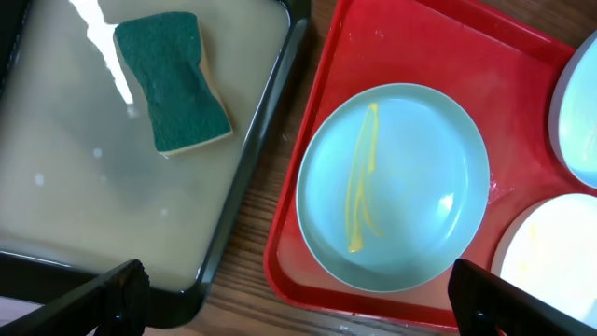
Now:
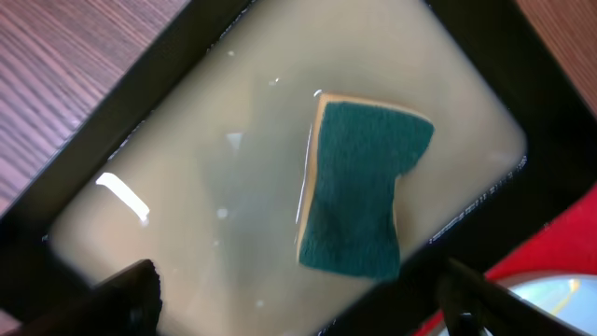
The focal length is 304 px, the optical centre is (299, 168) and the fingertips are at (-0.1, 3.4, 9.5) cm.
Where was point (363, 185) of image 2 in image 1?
[169, 73]
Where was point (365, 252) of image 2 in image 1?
[195, 119]
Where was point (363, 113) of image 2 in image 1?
[139, 23]
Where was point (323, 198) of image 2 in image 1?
[151, 98]
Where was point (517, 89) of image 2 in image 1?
out of view
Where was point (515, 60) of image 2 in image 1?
out of view
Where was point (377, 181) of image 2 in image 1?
[178, 66]
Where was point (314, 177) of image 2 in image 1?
[140, 88]
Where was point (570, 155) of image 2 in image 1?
out of view
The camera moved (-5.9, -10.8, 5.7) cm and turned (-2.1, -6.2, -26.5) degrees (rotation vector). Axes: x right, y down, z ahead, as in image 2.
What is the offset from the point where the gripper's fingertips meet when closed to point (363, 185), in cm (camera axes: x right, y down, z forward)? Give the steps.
In image 1: (169, 73)
Lens distortion: small
Corrected for the turn = (169, 73) rotated by (2.1, 6.2, 26.5) degrees = (260, 24)
Disparity in y = 24 - 185 = -161 px
Pixels from centre = 24 - 168 = -144 px
Depth = (focal length * move down - pixels from centre * move ahead) / disparity = (304 * (-10.8) - (-144) * 5.7) / (-161) = (-3283.2 - (-820.8)) / (-161) = -2462.4 / (-161) = 15.3 cm
Right of the camera = (x - centre x) * depth / focal length = (363 - 299) * 15.3 / 304 = 3.2 cm
Down from the camera = (y - centre y) * depth / focal length = (185 - 168) * 15.3 / 304 = 0.9 cm
From the fingertips = (right, down, depth) - fingertips = (3.2, 0.9, 15.3) - (-0.1, 3.4, 9.5) = (3.3, -2.5, 5.8) cm
Is that point where the fingertips would close? no
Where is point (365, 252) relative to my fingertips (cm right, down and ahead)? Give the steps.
In image 1: (195, 119)
Lens distortion: small
Corrected for the turn = (195, 119) rotated by (2.1, 6.2, 26.5) degrees = (263, 76)
Disparity in y = 76 - 252 = -176 px
Pixels from centre = 76 - 168 = -92 px
Depth = (focal length * move down - pixels from centre * move ahead) / disparity = (304 * (-10.8) - (-92) * 5.7) / (-176) = (-3283.2 - (-524.4)) / (-176) = -2758.8 / (-176) = 15.7 cm
Right of the camera = (x - centre x) * depth / focal length = (365 - 299) * 15.7 / 304 = 3.4 cm
Down from the camera = (y - centre y) * depth / focal length = (252 - 168) * 15.7 / 304 = 4.3 cm
From the fingertips = (right, down, depth) - fingertips = (3.4, 4.3, 15.7) - (-0.1, 3.4, 9.5) = (3.5, 0.9, 6.2) cm
Is that point where the fingertips would close? no
